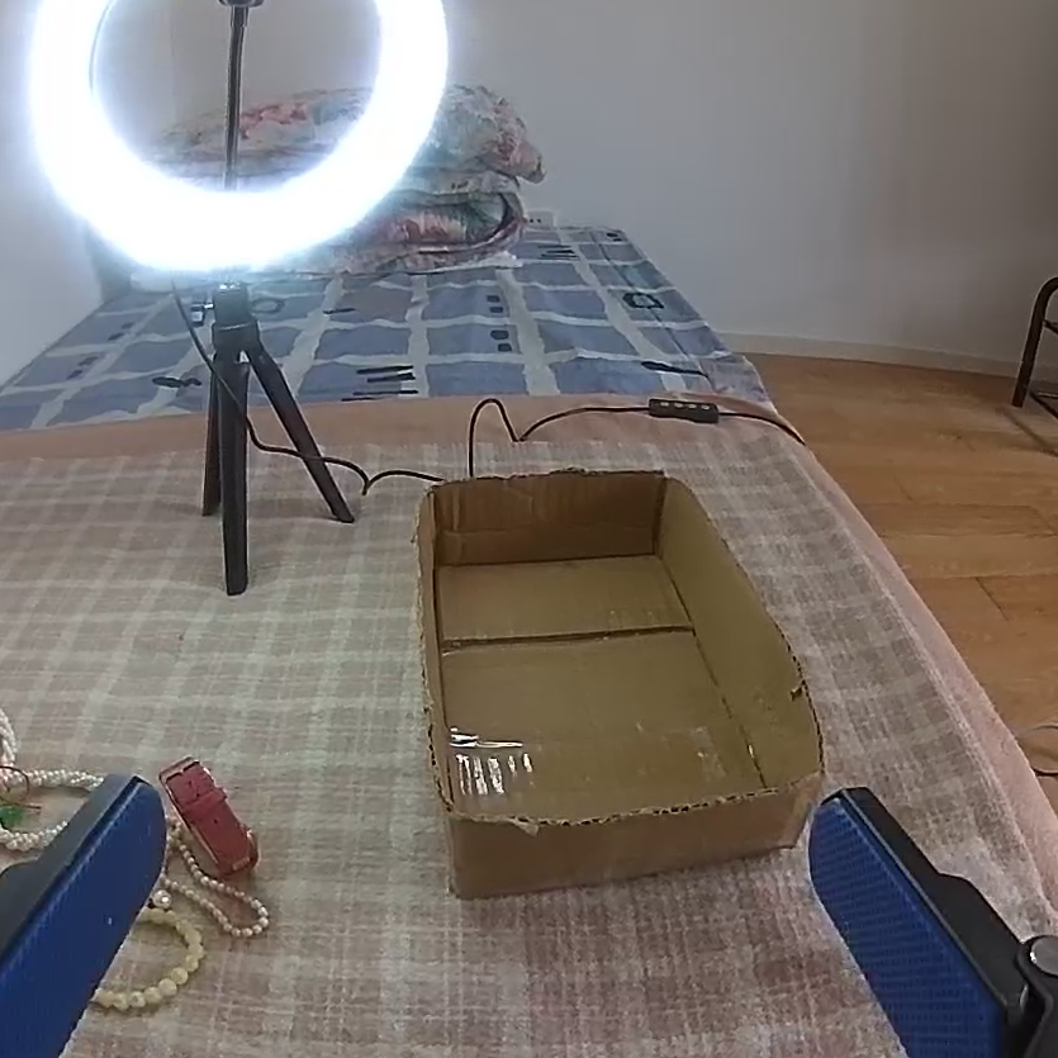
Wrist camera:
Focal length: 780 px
**4 inches wide hole, the cardboard box at 617,703 pass or not
[1] No
[2] Yes**
[1]

**Out of the cardboard box at 617,703 and the black tripod at 237,344, which one is the farther away?
[1] the black tripod
[2] the cardboard box**
[1]

